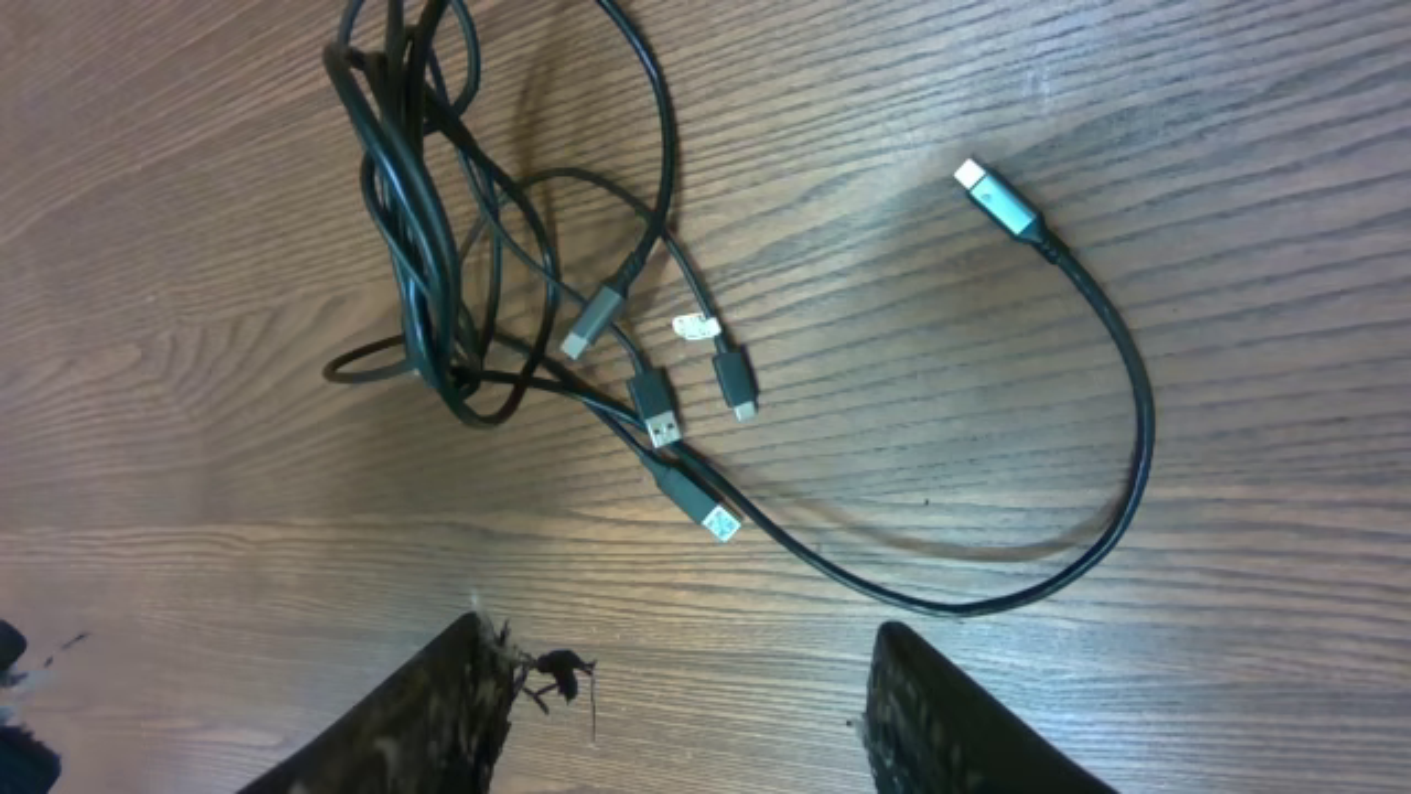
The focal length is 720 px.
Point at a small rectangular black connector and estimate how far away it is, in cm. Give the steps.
Position in the image: (649, 387)
Edge pixels: (644, 373), (671, 441)
Apparent span = sqrt((671 - 644)^2 + (441 - 373)^2) = 73 px
True span ≈ 3.0 cm
Depth = focal length * true span / apparent span = 720 * 3.0 / 73 = 29.6 cm
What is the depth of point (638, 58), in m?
0.260
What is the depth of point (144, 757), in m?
0.598
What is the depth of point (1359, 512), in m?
0.214
